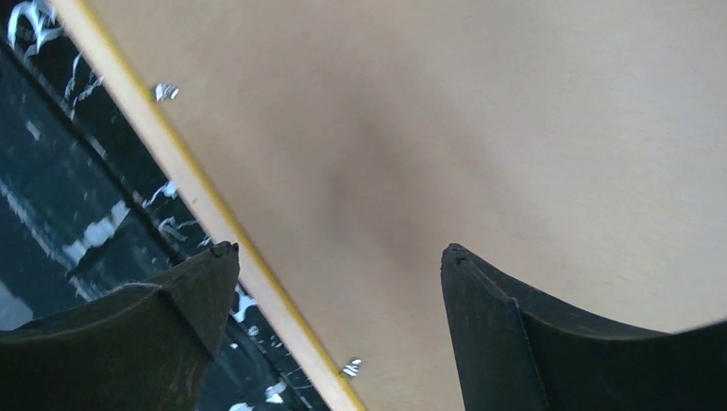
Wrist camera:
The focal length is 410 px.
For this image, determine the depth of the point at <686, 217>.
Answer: The point at <686, 217> sits about 23.0 cm away.
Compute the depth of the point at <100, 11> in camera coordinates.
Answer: Roughly 23.5 cm.
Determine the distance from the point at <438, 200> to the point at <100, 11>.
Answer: I get 22.7 cm.
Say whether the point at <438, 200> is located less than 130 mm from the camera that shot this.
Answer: no
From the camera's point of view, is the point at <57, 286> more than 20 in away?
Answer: no
